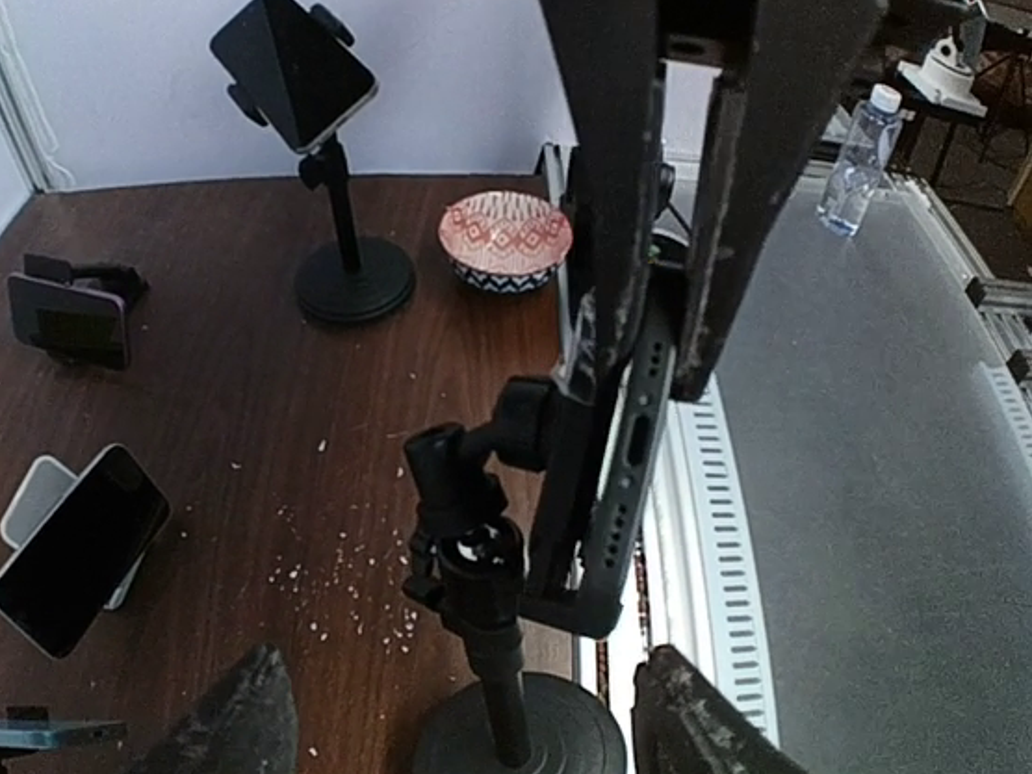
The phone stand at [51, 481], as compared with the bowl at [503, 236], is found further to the left in the image.
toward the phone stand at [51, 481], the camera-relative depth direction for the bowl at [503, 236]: closer
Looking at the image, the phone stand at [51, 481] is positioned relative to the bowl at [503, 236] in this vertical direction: down.
